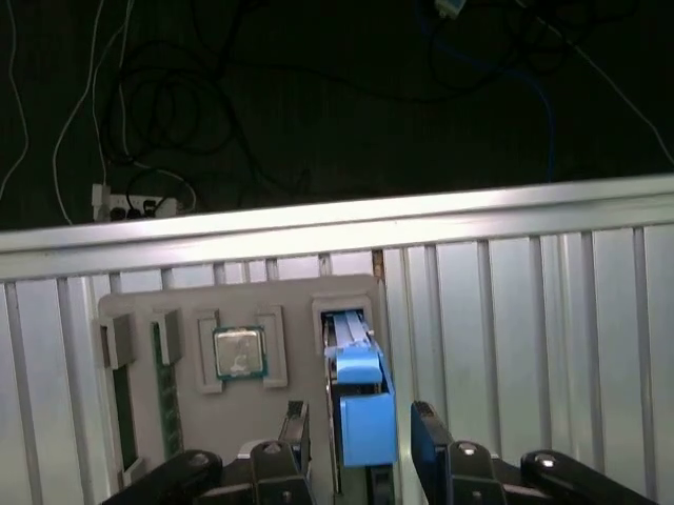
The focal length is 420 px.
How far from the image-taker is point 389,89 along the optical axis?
44.33 inches

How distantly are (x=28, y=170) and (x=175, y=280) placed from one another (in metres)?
1.150

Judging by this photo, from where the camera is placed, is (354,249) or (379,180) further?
(379,180)

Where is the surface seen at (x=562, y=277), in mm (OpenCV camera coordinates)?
(172, 15, 316)

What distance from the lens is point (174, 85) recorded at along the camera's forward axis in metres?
1.129

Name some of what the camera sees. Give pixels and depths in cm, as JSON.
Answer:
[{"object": "disk", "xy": [363, 422], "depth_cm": 15.6}, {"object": "slatted aluminium table", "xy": [527, 317], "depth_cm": 31.7}, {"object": "square silver processor chip", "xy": [239, 352], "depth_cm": 29.4}]

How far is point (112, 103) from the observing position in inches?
44.75

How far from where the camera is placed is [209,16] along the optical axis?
3.654 feet

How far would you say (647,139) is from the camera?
114.6 cm

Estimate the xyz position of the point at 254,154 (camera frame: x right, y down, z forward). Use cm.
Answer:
(-22.6, -28.4, 113.5)

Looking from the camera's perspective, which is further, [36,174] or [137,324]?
[36,174]

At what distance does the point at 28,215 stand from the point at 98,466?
3.658ft

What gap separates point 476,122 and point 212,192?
748 millimetres

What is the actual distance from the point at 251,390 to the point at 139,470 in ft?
0.323

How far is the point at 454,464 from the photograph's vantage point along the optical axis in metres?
0.097

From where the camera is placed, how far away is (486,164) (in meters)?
1.140

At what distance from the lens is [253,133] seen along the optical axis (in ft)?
3.714
